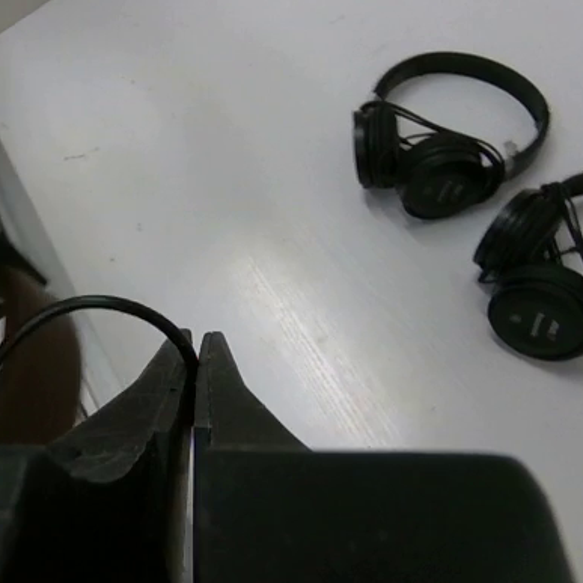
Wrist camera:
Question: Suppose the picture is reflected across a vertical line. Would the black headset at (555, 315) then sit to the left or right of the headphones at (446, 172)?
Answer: Left

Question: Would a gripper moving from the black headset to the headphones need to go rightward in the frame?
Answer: No

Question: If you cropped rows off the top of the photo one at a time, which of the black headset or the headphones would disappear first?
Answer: The headphones

